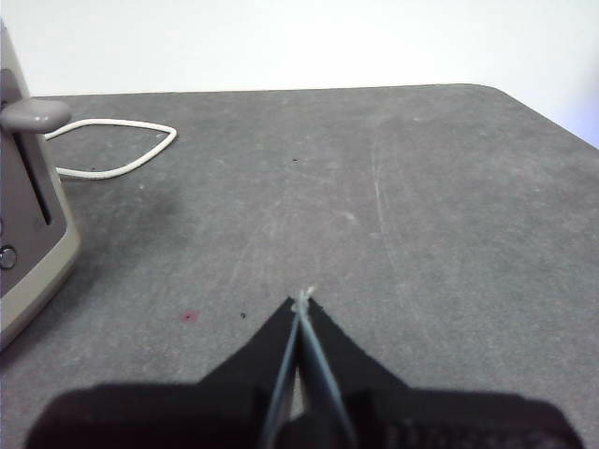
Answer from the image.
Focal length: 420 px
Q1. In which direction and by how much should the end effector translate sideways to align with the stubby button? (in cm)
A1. left: 16.9 centimeters

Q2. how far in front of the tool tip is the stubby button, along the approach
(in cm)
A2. 10.1 centimeters

